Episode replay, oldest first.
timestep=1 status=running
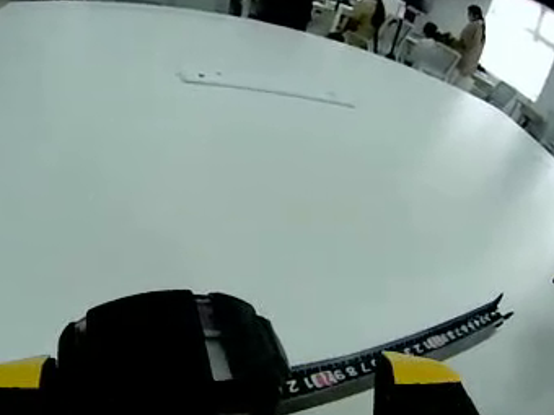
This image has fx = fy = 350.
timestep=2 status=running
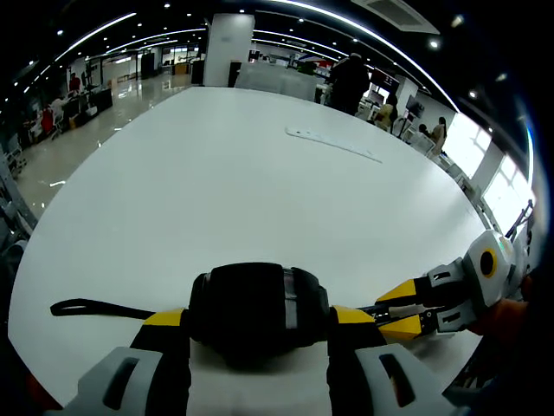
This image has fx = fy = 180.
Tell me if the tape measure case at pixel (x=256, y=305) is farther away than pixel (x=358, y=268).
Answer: nope
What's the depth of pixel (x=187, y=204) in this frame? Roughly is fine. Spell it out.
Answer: twenty-one centimetres
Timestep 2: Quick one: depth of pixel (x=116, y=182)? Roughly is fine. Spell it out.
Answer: twenty-one centimetres
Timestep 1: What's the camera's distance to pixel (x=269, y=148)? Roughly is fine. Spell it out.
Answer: thirty-five centimetres
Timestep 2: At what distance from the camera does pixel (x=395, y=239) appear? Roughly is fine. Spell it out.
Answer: twenty-three centimetres
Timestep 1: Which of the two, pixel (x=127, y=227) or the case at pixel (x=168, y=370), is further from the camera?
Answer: pixel (x=127, y=227)
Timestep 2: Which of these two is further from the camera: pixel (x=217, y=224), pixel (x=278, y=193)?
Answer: pixel (x=278, y=193)
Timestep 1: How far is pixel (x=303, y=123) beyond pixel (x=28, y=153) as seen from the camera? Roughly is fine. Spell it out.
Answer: nineteen centimetres
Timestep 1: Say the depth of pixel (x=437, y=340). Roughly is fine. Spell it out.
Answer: twenty-two centimetres
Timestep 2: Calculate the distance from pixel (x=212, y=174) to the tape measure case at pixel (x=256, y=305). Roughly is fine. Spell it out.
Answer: twenty-two centimetres
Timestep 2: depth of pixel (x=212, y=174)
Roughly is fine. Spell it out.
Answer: twenty-five centimetres
